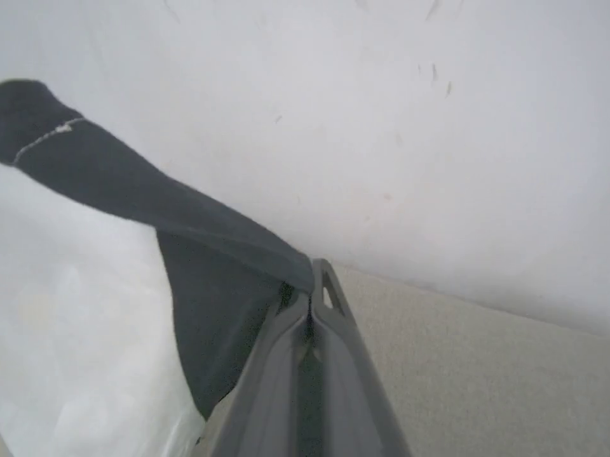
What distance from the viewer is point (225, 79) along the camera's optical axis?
34.9 cm

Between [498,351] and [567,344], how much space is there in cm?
9.7

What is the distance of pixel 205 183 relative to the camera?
48.2 cm

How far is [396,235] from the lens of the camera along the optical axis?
1.513ft

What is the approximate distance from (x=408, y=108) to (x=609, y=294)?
431 millimetres

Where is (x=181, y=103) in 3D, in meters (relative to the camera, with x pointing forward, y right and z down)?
(0.387, -0.153, -0.154)

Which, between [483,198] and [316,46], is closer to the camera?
[316,46]

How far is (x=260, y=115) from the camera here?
1.216ft

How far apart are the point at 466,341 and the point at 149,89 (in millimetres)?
483

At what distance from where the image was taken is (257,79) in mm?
339

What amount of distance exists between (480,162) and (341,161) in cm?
15.8

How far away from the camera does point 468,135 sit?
0.325 meters

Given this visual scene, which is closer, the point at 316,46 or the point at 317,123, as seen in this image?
the point at 316,46

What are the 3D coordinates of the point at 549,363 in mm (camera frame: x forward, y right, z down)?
(341, 278, 154)

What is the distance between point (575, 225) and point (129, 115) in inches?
23.28

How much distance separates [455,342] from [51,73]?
606 millimetres

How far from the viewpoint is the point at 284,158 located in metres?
0.409

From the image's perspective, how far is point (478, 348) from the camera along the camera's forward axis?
1.141ft

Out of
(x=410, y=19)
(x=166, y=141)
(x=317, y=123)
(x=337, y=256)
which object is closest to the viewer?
(x=410, y=19)

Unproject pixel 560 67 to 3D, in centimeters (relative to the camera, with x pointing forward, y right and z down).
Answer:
(25.8, 22.2, -14.1)

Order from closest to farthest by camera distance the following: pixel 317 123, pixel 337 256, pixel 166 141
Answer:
1. pixel 317 123
2. pixel 166 141
3. pixel 337 256

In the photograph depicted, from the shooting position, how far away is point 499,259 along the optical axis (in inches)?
17.61
